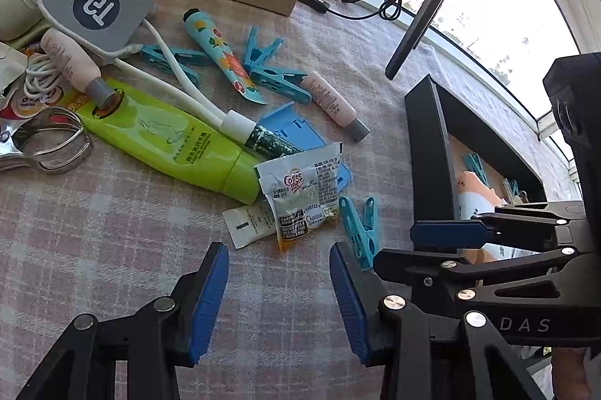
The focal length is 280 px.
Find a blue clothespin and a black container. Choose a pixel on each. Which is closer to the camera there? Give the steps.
Blue clothespin: at (360, 227), depth ≈ 18.5 cm
Black container: at (426, 149), depth ≈ 24.0 cm
Compare the depths: 18.5 < 24.0
Answer: blue clothespin
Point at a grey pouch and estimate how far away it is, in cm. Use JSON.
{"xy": [100, 6], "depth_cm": 14.2}
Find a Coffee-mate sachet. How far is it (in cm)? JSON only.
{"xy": [302, 194], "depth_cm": 16.4}
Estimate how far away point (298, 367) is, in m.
0.14
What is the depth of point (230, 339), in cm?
13.5
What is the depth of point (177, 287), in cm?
8.7
